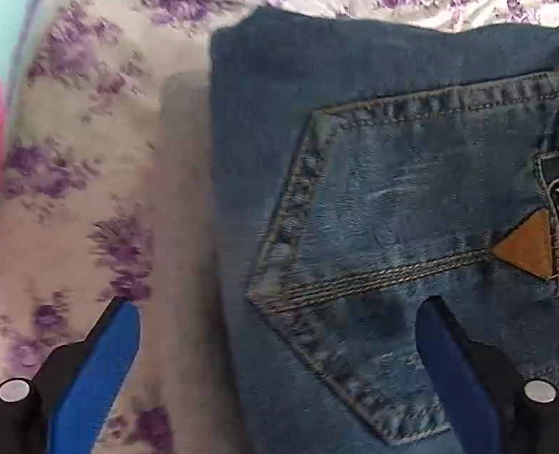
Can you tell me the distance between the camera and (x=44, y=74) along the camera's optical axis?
24.8cm

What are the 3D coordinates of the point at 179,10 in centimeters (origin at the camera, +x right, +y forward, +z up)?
(-7.4, 28.7, 15.8)

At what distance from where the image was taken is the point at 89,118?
251 mm

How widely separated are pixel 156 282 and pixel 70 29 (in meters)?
0.21

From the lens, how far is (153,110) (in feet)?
0.86

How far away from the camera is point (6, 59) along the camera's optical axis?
182 mm

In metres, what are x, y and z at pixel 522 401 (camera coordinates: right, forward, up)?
(0.047, 0.072, -0.035)

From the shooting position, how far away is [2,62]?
179mm

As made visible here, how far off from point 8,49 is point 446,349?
235 mm

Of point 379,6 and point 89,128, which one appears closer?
point 89,128

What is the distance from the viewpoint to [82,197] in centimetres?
23.2

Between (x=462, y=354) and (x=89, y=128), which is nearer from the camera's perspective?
(x=462, y=354)

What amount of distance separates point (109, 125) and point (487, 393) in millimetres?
249

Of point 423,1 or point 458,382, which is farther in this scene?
point 423,1

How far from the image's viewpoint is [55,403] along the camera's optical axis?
7.1 cm

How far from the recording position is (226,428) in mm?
154

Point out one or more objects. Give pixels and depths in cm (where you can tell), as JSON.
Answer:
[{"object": "folded blue jeans", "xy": [408, 223]}, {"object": "folded grey garment", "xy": [188, 266], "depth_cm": 16.6}]

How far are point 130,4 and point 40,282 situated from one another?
0.21 m
